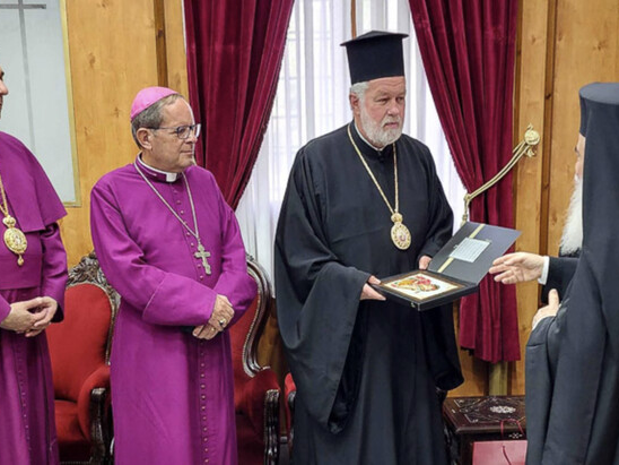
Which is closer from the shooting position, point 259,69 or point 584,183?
point 584,183

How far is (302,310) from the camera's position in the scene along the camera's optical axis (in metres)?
2.71

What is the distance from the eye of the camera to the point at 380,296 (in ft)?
8.10

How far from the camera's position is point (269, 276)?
3857 millimetres

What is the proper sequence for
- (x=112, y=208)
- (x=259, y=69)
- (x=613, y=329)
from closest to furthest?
(x=613, y=329) < (x=112, y=208) < (x=259, y=69)

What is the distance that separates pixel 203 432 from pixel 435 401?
104 cm

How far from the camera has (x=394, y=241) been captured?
2688 millimetres

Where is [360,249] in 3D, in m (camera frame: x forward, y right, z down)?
(2.68, 0.22, 0.07)

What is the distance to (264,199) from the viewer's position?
3.89m

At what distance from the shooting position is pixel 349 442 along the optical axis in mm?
2686

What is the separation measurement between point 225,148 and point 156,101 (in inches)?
45.7

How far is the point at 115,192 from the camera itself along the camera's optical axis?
2533mm

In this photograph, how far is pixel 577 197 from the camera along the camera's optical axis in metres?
2.12

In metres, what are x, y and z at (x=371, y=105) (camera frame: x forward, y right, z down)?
(2.67, 0.26, -0.54)

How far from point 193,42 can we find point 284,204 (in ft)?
4.47

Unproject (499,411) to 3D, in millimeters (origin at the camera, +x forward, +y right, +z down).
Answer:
(3249, 985, 924)

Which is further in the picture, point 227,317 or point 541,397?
point 227,317

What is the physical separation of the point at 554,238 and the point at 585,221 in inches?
95.0

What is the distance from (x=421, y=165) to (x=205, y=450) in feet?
5.17

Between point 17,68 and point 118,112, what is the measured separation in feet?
2.14

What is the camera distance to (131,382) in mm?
2543

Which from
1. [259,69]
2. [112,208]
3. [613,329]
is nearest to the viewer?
[613,329]

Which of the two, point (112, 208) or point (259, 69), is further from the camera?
point (259, 69)
